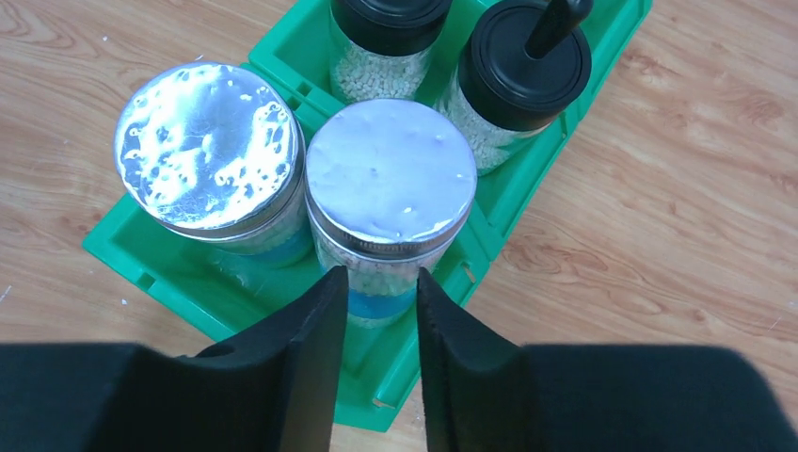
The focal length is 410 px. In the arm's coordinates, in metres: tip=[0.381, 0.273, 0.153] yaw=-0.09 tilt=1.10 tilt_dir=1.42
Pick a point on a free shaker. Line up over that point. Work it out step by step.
Free shaker: at (522, 71)
Spot straight below the gripper: (378, 276)
Error right in the image ≈ 0.068 m
Error up in the image ≈ 0.100 m
Image right, in the arm's axes = (cos(yaw), sin(yaw)) = (cos(-0.09), sin(-0.09)) = (0.996, -0.090)
Image up, in the arm's axes = (-sin(yaw), cos(yaw)) = (0.090, 0.996)
Move = error right × image right + error up × image up = 0.068 × (0.996, -0.090) + 0.100 × (0.090, 0.996) = (0.077, 0.093) m
Target = tip + move = (0.381, 0.273) + (0.077, 0.093) = (0.458, 0.366) m
Length of the move = √(0.077² + 0.093²) = 0.121 m
Lined up before moving (within 0.02 m)? 0.121 ≥ 0.02, so no
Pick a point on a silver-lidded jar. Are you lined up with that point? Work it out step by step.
Silver-lidded jar: at (209, 141)
Spot straight below the gripper: (378, 276)
Error right in the image ≈ -0.055 m
Error up in the image ≈ 0.038 m
Image right, in the arm's axes = (cos(yaw), sin(yaw)) = (cos(-0.09), sin(-0.09)) = (0.996, -0.090)
Image up, in the arm's axes = (-sin(yaw), cos(yaw)) = (0.090, 0.996)
Move = error right × image right + error up × image up = -0.055 × (0.996, -0.090) + 0.038 × (0.090, 0.996) = (-0.051, 0.043) m
Target = tip + move = (0.381, 0.273) + (-0.051, 0.043) = (0.330, 0.316) m
Length of the move = √((-0.051)² + 0.043²) = 0.067 m
Lined up (within 0.02 m)? 0.067 ≥ 0.02, so no
